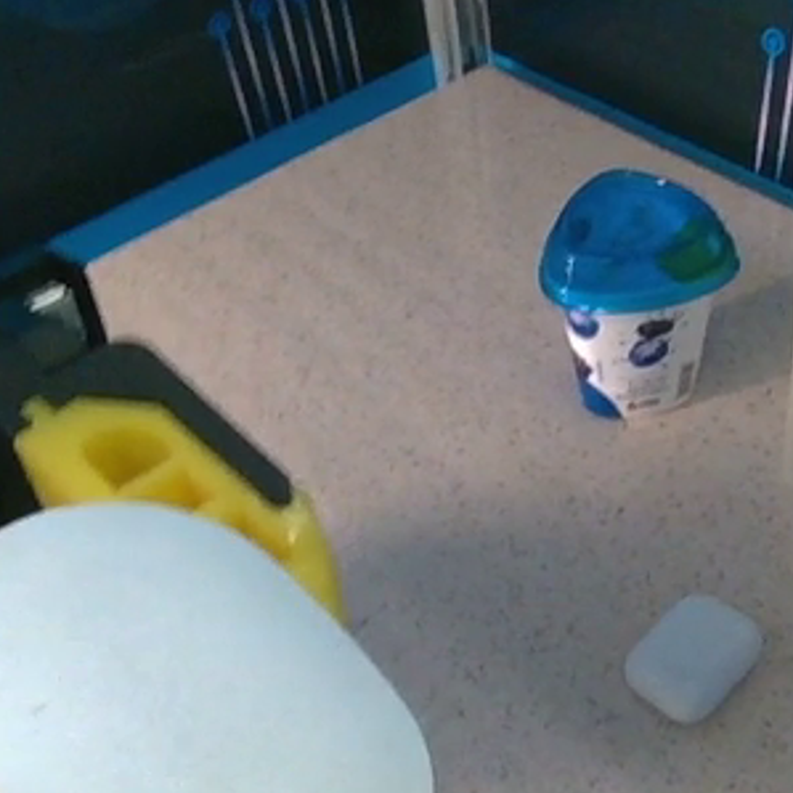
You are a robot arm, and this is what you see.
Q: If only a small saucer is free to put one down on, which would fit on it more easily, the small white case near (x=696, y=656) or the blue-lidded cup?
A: the small white case
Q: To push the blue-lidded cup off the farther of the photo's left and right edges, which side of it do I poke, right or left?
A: right
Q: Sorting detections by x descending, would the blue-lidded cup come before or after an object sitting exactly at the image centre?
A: before
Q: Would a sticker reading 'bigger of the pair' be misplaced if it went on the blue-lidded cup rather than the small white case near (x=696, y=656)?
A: no
